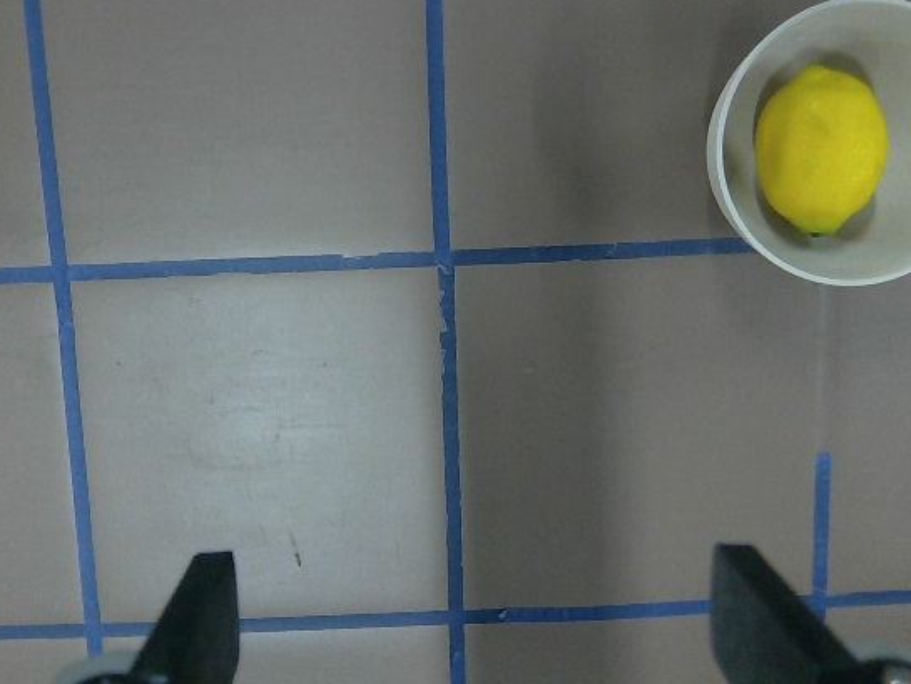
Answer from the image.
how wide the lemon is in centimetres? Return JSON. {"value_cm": 7.8}
